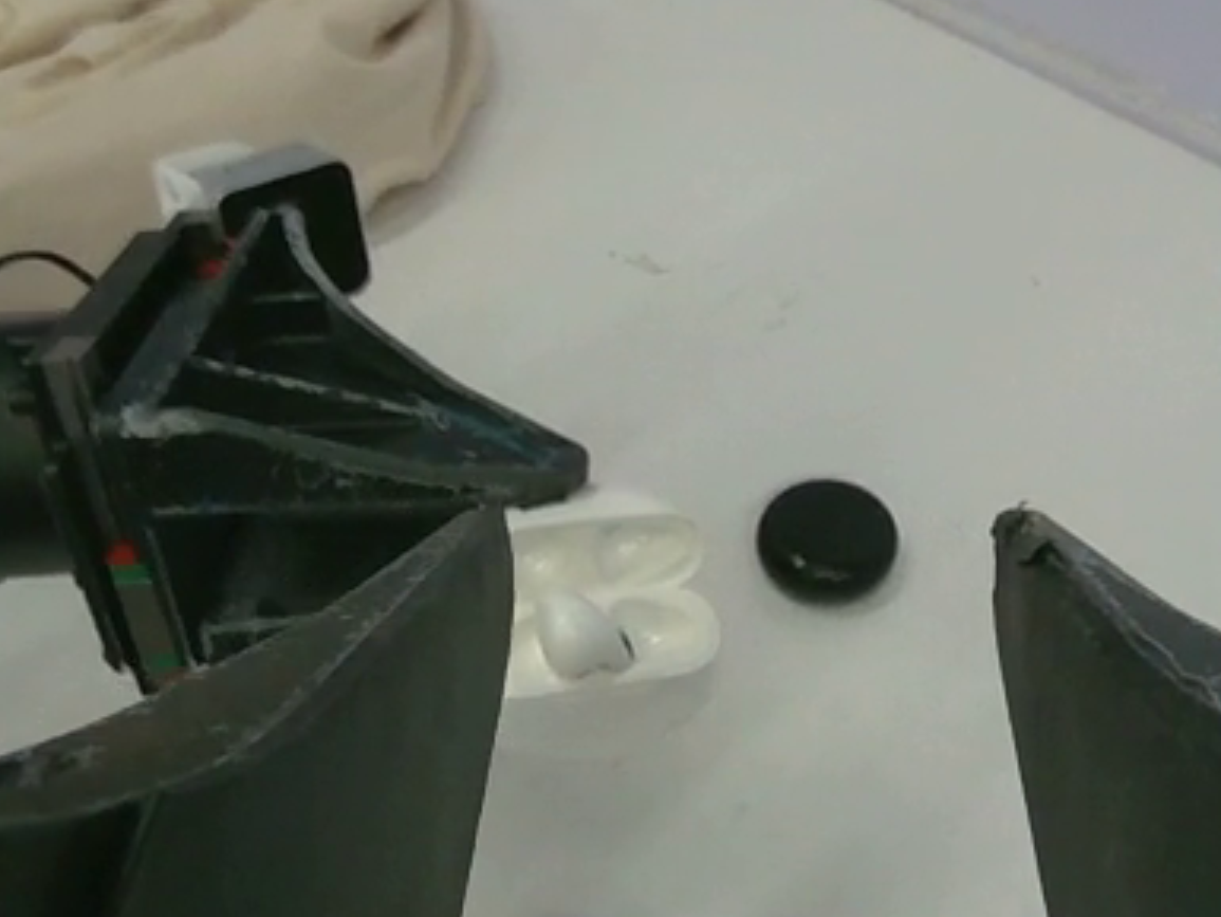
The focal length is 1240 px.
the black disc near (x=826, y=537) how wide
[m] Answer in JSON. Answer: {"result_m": 0.046}
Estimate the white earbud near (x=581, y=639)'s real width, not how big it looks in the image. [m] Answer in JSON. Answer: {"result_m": 0.016}
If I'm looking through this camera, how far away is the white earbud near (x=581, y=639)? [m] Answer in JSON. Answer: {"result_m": 0.220}
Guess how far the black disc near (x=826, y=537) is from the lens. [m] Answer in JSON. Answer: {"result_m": 0.420}
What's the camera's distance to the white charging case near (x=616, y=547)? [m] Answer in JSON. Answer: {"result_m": 0.233}
